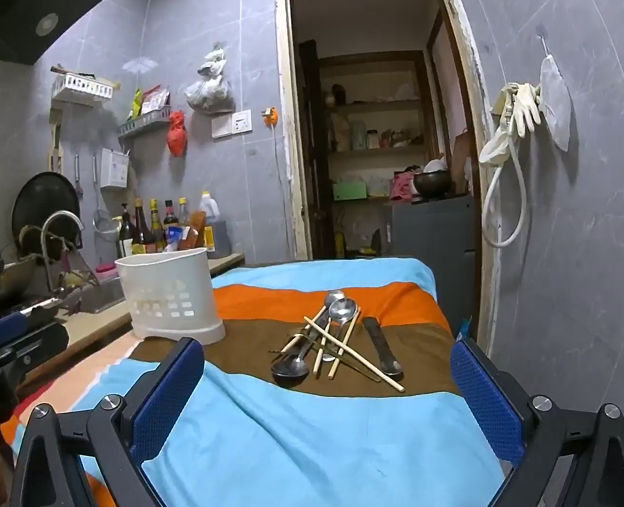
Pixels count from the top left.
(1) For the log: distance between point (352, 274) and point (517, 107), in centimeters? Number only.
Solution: 67.7
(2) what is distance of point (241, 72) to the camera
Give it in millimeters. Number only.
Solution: 986
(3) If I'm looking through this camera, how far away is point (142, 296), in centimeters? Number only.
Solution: 38.7
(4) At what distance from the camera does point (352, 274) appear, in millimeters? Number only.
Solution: 623
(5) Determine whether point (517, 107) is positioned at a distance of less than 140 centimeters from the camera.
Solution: Yes
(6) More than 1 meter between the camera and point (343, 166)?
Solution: Yes
